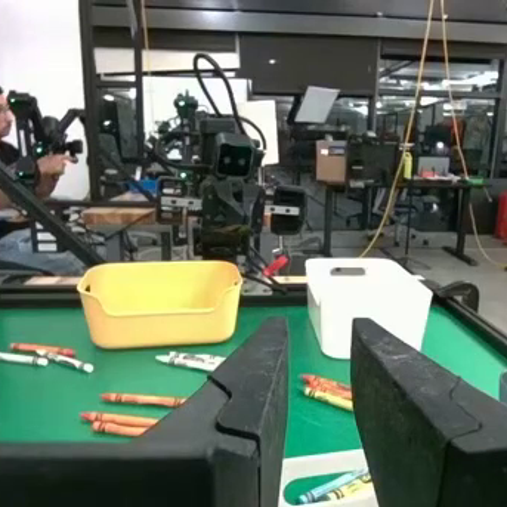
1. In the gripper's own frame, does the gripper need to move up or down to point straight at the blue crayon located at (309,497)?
down
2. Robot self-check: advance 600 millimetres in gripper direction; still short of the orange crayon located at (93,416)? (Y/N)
N
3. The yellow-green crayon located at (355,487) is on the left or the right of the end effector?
right
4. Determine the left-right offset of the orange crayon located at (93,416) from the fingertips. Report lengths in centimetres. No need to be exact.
19 centimetres to the left
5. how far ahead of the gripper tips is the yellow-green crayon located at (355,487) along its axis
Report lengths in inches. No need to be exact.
approximately 7 inches
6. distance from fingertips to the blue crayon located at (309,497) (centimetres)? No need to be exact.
approximately 28 centimetres
